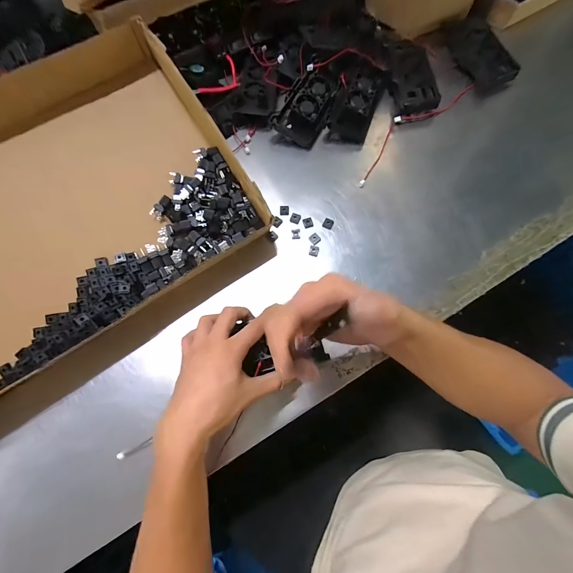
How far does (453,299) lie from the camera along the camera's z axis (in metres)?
0.354

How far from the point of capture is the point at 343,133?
0.435 m

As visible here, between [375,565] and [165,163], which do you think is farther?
[165,163]

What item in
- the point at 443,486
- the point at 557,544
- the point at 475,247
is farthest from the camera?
the point at 475,247

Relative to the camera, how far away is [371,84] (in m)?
0.442

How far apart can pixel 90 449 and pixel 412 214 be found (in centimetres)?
55.0

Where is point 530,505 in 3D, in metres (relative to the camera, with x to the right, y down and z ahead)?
(0.218, 0.196, 0.250)

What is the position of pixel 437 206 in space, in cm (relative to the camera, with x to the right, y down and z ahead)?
(22.2, -11.8, 41.2)

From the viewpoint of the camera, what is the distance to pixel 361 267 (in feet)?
1.220

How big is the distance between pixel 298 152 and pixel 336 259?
0.188 meters

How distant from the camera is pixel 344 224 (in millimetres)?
394

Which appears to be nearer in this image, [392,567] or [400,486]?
[392,567]

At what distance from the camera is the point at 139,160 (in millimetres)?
484

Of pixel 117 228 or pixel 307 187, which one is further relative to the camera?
pixel 117 228

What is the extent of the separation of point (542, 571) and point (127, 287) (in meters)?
0.469

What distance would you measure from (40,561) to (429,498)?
1.572 feet

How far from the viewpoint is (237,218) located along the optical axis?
14.68 inches

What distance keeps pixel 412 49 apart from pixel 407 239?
31.4 cm

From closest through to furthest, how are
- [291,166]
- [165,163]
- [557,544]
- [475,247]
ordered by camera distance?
1. [557,544]
2. [475,247]
3. [291,166]
4. [165,163]

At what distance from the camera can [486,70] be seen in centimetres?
46.2

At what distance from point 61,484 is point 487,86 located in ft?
2.838

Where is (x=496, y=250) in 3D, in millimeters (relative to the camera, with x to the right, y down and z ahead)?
(283, -48, 376)

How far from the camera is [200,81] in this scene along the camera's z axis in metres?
0.449
